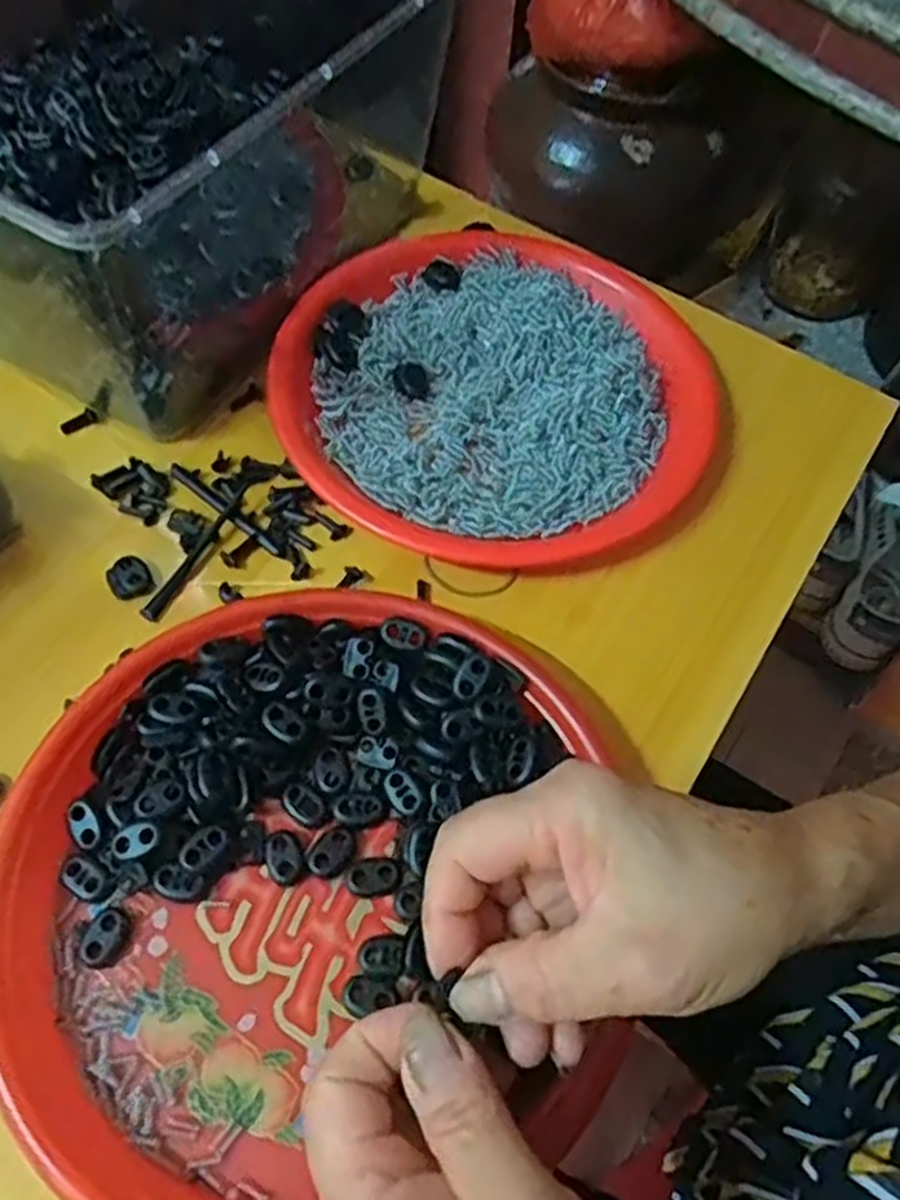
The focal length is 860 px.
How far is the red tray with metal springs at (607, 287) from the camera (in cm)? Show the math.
Opposite edges: (267, 403), (723, 403)
Actual size ≈ 24.3 cm
Size in pixels = 723 - 267 = 456 px
Distance from the camera = focal length × actual size / size in pixels = 860 × 24.3 / 456 = 45.8 cm
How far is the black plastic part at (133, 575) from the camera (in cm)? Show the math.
Opposite edges: (108, 588), (150, 569)
Actual size ≈ 2.1 cm
Size in pixels = √((150 - 108)² + (588 - 569)²) = 46 px
Distance from the camera = focal length × actual size / size in pixels = 860 × 2.1 / 46 = 39.3 cm
